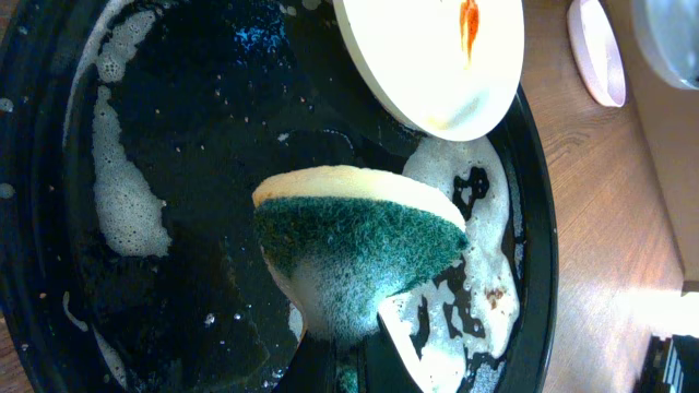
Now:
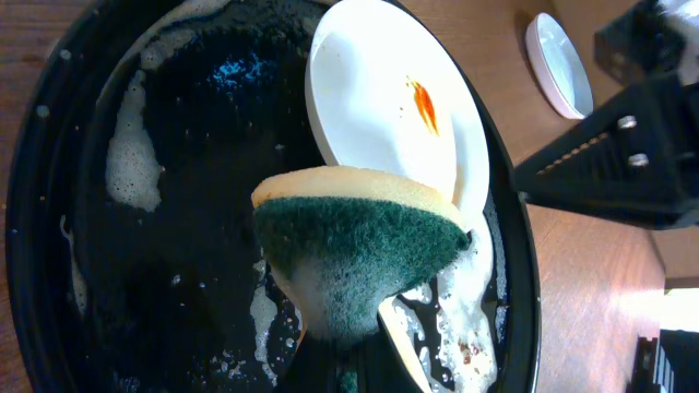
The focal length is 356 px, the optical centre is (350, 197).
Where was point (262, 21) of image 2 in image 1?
out of view
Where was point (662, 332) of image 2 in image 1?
[674, 337]
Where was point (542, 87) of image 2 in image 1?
[580, 69]
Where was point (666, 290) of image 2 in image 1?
[683, 293]
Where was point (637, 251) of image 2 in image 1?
[659, 250]
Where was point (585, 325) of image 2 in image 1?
[601, 318]
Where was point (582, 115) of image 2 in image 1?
[616, 103]
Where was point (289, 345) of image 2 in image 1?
hidden
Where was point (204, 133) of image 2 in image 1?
[235, 76]
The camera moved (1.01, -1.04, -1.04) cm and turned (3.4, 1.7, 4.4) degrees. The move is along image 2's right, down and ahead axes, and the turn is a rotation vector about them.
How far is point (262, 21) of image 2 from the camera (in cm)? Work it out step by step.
Same point in image 1: out of view, so can't triangulate
Estimated depth ≈ 21.5 cm
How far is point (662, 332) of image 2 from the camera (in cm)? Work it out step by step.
Same point in image 1: (674, 337)
Lens distortion: small
Without the rotation = (674, 337) rotated by (-3.4, -1.7, -4.4) degrees = (673, 333)
Shift in x = 673 - 662 = 11 px
Pixels from centre = 673 - 350 = 323 px
Depth = (focal length * move right - pixels from centre * move ahead) / shift = (356 * 1.01 - 323 * (-1.04)) / 11 = (359.56 - (-335.92)) / 11 = 695.48 / 11 = 63.2 cm
